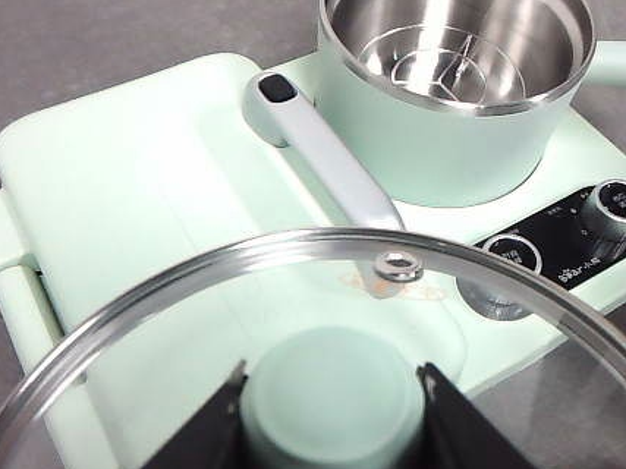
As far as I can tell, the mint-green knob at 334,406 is 10 centimeters from the camera.
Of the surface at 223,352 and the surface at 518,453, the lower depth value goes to the surface at 518,453.
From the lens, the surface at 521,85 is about 43 centimeters away.
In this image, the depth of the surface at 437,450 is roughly 9 centimeters.
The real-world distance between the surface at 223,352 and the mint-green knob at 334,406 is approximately 9 centimeters.
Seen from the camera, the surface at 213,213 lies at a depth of 35 centimeters.
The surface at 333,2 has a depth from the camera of 39 centimeters.
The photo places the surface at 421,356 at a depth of 18 centimeters.
